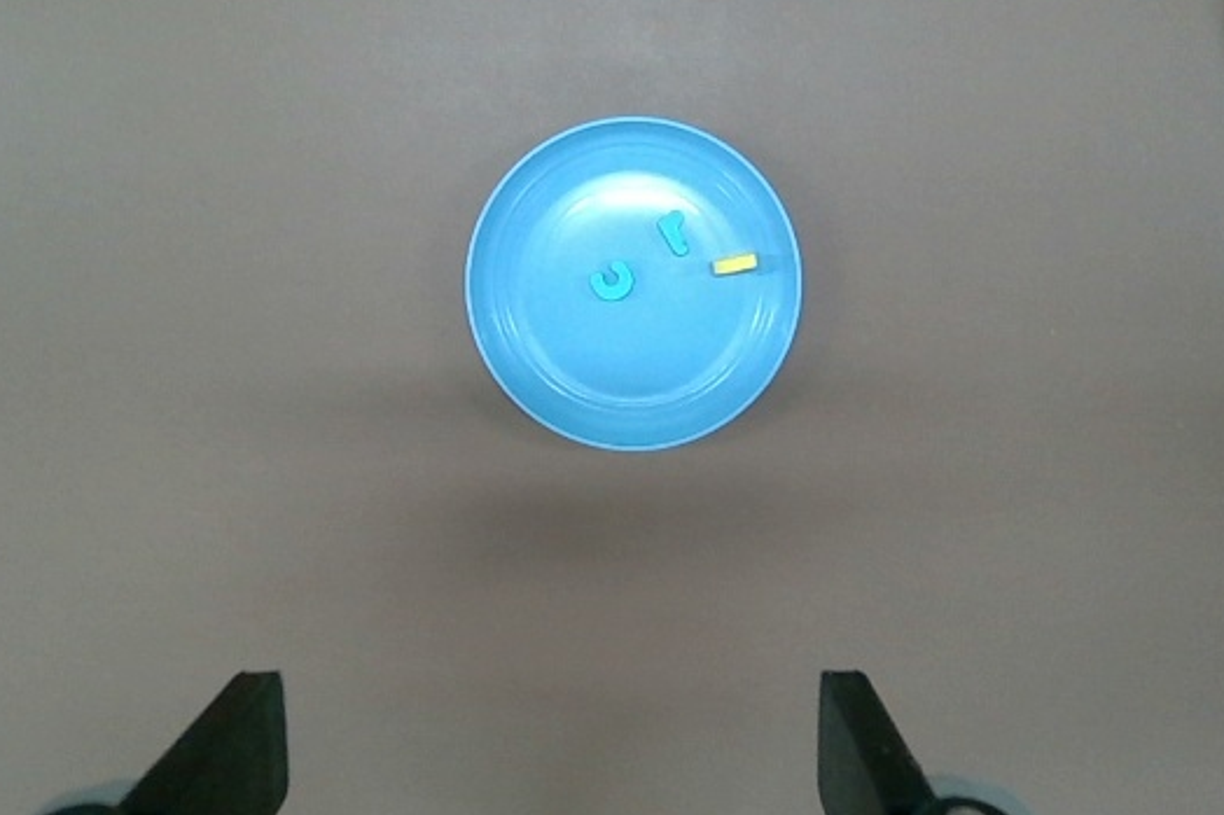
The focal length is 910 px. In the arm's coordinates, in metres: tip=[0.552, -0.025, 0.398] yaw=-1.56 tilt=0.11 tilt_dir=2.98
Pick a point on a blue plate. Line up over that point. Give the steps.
Blue plate: at (608, 325)
Where the gripper would land: (607, 321)
Offset right in the image ≈ 0.001 m
Offset up in the image ≈ -0.002 m
Image right, in the arm's axes = (cos(yaw), sin(yaw)) = (cos(-1.56), sin(-1.56)) = (0.011, -1.000)
Image up, in the arm's axes = (-sin(yaw), cos(yaw)) = (1.000, 0.011)
Move = offset right * image right + offset up * image up = 0.001 * (0.011, -1.000) + (-0.002) * (1.000, 0.011) = (-0.002, -0.001) m
Goal = tip + move = (0.552, -0.025) + (-0.002, -0.001) = (0.550, -0.026) m
Distance to move = sqrt((-0.002)^2 + (-0.001)^2) = 0.002 m
Lined up already (within 0.02 m)? 0.002 < 0.02, so yes
